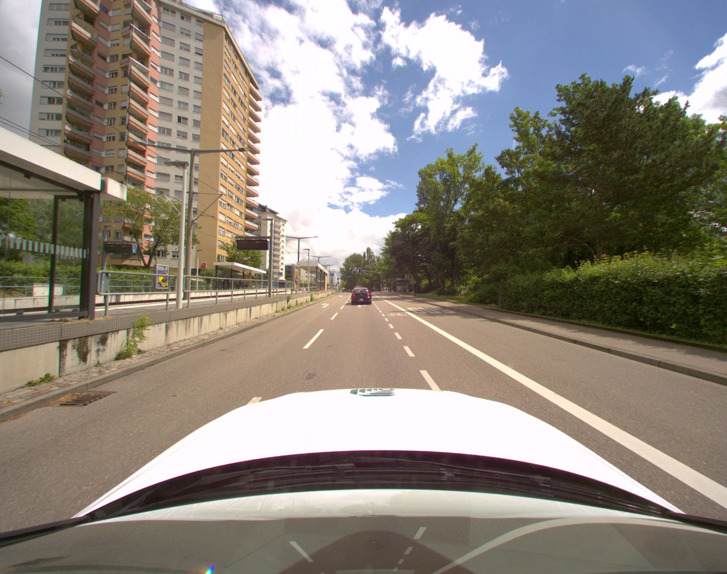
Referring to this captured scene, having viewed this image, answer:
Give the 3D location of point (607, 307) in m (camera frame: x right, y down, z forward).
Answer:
(7.50, 0.69, 8.53)

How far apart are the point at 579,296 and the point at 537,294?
7.85 ft

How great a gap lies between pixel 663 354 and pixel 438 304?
602 inches

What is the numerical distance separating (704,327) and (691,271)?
131 cm

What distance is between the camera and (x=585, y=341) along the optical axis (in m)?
6.72

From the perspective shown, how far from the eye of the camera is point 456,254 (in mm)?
35691

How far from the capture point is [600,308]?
875 centimetres

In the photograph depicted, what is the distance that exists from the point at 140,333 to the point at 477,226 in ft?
54.4

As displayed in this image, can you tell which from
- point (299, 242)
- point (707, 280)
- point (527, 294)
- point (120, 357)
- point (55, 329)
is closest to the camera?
point (55, 329)

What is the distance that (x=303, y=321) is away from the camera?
40.1ft

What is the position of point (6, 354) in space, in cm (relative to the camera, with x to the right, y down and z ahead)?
(-489, 92, 368)

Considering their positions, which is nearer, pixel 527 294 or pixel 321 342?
pixel 321 342

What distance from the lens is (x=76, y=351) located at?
453cm

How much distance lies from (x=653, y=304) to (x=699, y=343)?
1487 millimetres

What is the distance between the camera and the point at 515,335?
8109mm

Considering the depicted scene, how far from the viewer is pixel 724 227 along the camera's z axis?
47.2 feet

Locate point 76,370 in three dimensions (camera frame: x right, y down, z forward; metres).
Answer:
(-4.90, 1.41, 4.57)

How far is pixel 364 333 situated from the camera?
862 cm

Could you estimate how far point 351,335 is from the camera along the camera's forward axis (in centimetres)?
861

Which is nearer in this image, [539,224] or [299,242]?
[539,224]

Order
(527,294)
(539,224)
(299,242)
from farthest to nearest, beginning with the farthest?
(299,242) > (539,224) > (527,294)

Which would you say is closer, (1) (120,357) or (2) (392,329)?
(1) (120,357)

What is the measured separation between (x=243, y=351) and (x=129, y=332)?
2.23 meters
